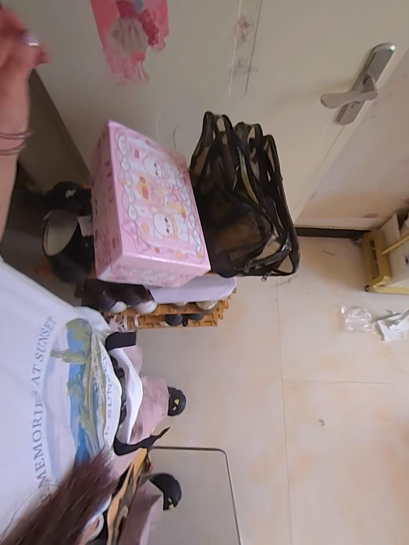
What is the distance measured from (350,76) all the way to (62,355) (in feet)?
2.553

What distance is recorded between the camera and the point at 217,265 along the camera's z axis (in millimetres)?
569

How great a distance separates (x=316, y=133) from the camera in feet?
2.442

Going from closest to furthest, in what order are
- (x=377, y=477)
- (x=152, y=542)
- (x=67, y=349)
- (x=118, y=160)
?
(x=67, y=349)
(x=118, y=160)
(x=377, y=477)
(x=152, y=542)

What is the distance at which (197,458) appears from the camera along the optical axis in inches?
50.17

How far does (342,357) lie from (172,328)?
86.3 cm

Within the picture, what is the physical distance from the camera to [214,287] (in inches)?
27.40

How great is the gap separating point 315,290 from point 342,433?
0.669m

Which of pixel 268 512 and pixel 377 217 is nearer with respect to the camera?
pixel 268 512

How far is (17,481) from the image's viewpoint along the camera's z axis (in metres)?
0.186

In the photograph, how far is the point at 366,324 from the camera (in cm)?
139.5

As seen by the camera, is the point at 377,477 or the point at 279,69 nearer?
the point at 279,69

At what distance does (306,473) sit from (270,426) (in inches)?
9.50

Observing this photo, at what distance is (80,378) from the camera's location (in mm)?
284

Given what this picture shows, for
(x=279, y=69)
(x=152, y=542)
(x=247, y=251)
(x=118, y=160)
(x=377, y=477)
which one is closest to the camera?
(x=118, y=160)

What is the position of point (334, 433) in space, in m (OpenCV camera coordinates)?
(0.588, 0.726, 1.234)

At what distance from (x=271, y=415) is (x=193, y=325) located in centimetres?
54.5

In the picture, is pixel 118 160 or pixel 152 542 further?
pixel 152 542

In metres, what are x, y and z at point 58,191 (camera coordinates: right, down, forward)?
(-0.331, -0.183, 0.620)

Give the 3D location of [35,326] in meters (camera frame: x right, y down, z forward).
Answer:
(-0.150, 0.048, 0.244)

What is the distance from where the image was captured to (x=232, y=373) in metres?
1.318

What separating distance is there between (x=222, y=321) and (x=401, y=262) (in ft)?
2.820

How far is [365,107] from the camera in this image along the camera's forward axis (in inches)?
26.94
